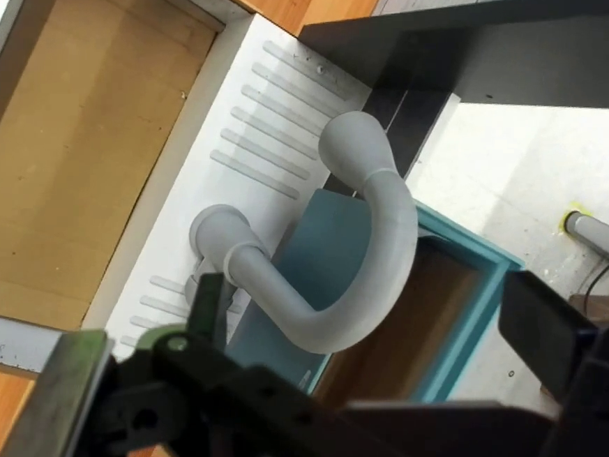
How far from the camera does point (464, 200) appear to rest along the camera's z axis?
109.4 centimetres

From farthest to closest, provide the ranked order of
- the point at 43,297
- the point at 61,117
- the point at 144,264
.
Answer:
the point at 43,297, the point at 61,117, the point at 144,264

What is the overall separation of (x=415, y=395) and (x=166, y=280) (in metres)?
0.207

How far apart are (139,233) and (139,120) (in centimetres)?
10.9

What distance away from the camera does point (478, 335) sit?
34.1 centimetres

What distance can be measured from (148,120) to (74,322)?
207mm

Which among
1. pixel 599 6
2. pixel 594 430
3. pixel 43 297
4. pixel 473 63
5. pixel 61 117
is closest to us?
pixel 594 430

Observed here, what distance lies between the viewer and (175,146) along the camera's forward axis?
435 mm

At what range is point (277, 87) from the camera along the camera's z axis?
0.400 m

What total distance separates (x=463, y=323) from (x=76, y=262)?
0.342 meters

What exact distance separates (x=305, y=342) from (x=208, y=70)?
0.278 m

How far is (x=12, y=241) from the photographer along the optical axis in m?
0.435

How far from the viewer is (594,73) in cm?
22.9

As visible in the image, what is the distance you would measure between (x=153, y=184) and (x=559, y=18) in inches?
13.63

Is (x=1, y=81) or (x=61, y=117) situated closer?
(x=1, y=81)

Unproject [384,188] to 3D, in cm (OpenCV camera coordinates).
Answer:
(4.0, -2.0, 25.8)

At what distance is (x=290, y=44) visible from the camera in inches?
15.47

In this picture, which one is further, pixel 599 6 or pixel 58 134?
pixel 58 134

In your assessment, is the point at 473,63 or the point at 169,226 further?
the point at 169,226

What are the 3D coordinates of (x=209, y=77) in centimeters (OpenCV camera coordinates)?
(-8.1, -12.8, 43.2)

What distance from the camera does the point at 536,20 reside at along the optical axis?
0.209 m

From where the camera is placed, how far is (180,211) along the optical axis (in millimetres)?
397

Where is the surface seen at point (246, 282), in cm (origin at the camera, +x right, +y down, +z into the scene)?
(-3.7, 3.4, 32.1)
